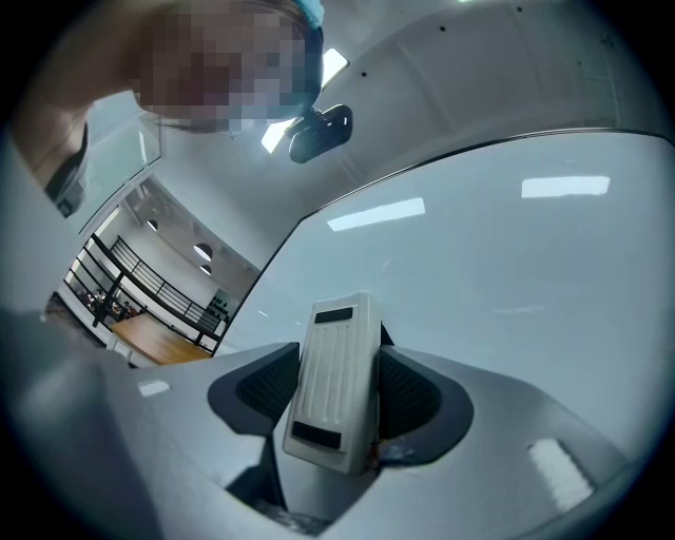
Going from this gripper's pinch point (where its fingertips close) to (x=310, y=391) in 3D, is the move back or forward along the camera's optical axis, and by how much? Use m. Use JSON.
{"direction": "back", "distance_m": 0.028}

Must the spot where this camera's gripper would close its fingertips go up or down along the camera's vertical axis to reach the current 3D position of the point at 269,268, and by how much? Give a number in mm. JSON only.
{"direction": "up", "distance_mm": 51}

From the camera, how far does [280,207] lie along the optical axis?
6.762ft

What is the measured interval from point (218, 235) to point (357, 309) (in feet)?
8.02

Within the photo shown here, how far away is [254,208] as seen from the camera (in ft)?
6.91

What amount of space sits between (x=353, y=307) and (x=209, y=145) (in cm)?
275.3

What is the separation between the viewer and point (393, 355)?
7.6cm

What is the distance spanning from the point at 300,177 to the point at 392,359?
6.693ft

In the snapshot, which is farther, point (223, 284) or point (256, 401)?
point (223, 284)

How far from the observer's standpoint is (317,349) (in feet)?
0.31

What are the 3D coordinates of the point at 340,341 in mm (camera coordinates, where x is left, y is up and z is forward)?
(-1, -46, 93)

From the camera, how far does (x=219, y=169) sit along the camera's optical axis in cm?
168.3

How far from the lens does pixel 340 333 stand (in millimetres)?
96

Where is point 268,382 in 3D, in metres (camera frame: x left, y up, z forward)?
(0.033, -0.053, 0.061)

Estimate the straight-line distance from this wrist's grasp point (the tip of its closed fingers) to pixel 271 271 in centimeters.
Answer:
31.3

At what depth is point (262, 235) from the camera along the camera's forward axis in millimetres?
2289

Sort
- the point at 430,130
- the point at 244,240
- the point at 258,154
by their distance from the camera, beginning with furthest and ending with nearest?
1. the point at 244,240
2. the point at 258,154
3. the point at 430,130

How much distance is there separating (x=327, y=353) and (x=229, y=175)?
2580 millimetres

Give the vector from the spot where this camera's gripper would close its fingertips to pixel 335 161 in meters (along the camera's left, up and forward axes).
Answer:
(0.026, 1.164, 1.393)

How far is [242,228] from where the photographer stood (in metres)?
2.07

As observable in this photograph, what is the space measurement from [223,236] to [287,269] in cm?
219.9

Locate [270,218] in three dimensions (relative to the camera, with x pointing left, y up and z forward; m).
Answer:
(1.020, 0.726, 2.219)

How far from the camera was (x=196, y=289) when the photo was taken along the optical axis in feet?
11.86

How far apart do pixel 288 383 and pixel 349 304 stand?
0.06m

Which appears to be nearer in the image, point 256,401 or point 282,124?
point 256,401

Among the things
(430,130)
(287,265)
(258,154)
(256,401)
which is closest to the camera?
(256,401)
